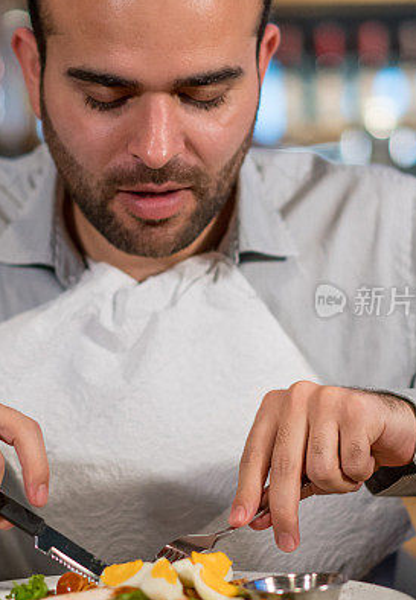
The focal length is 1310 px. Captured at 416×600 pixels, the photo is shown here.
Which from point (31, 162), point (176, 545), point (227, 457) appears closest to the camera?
point (176, 545)

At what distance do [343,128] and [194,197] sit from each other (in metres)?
2.63

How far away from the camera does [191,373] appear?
4.52ft

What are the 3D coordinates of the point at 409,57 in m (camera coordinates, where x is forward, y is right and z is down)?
(3.90, 0.59, -0.72)

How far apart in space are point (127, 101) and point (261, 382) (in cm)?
33

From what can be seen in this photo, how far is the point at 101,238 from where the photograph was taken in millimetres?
1459

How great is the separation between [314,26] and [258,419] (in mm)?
3135

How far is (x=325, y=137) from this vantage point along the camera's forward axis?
3892 mm

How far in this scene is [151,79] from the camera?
122 cm

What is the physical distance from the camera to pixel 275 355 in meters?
1.40

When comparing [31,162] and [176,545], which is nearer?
[176,545]

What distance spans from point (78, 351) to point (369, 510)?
0.35m

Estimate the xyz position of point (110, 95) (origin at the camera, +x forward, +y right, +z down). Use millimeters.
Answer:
(1257, -94, -197)

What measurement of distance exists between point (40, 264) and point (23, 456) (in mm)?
483

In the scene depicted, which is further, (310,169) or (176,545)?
(310,169)

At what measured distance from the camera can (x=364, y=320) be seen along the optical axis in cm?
145

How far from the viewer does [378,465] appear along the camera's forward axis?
1124 millimetres

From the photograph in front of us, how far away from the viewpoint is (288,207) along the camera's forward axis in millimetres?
1516

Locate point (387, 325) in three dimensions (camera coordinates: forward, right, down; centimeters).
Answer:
(146, 20, 3)

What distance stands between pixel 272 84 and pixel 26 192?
242cm

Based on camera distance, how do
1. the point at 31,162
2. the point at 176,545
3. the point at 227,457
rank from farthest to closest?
the point at 31,162, the point at 227,457, the point at 176,545

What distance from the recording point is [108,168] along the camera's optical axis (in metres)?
1.29

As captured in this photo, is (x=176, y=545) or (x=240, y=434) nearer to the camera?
(x=176, y=545)
